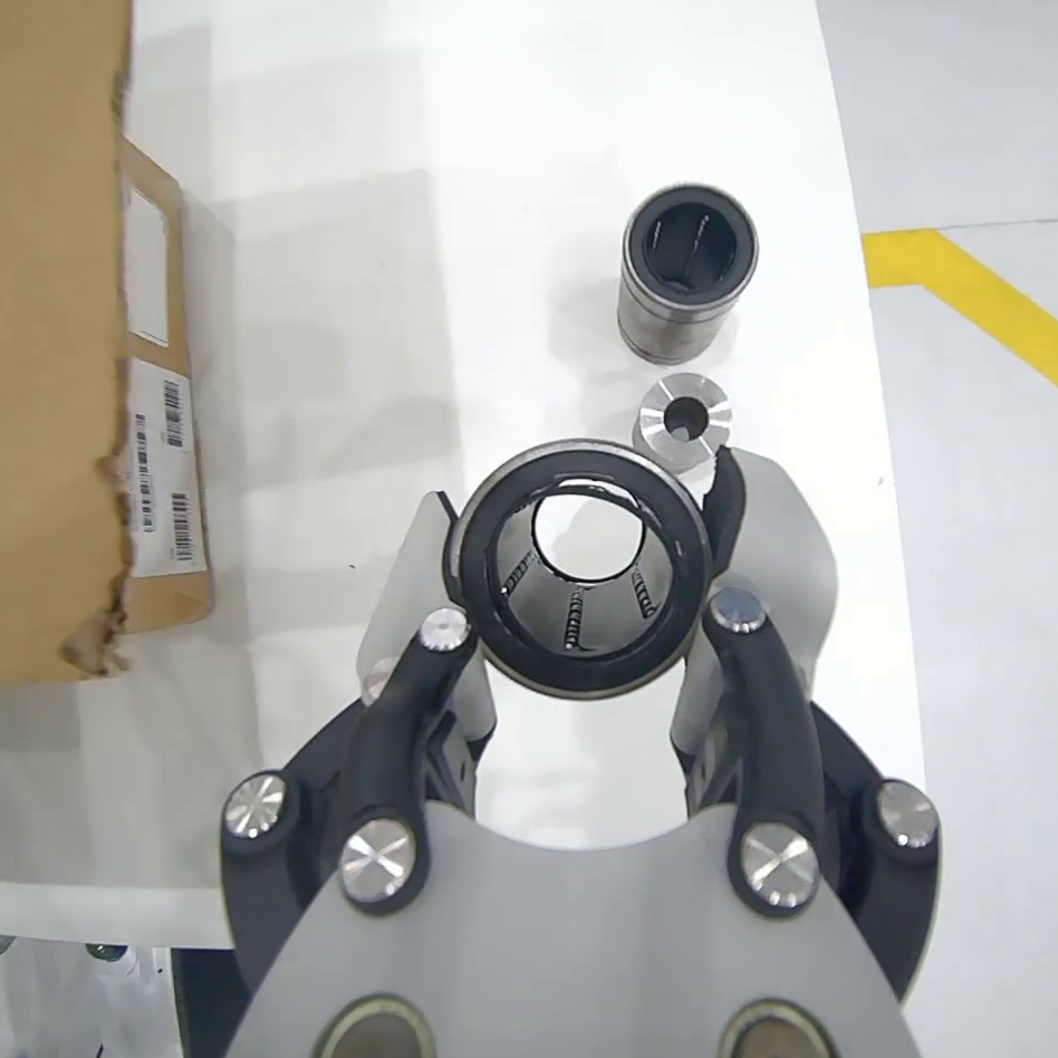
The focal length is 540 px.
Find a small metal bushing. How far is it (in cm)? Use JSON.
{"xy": [688, 248], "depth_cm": 23.3}
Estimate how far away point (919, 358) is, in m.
0.853
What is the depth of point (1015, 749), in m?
0.794
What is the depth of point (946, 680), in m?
0.811
